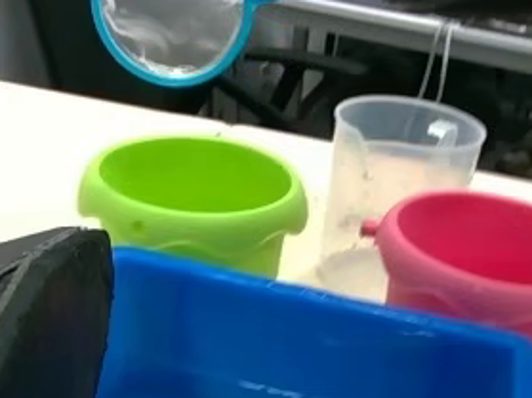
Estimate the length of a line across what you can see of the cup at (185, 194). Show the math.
Actual size ≈ 11.0 cm
Opposite edges: (84, 172), (306, 221)
Size in pixels = sqrt((306 - 84)^2 + (221 - 172)^2) = 227 px
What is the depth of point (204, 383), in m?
0.334
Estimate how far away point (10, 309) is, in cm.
6.8
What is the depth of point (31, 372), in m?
0.068
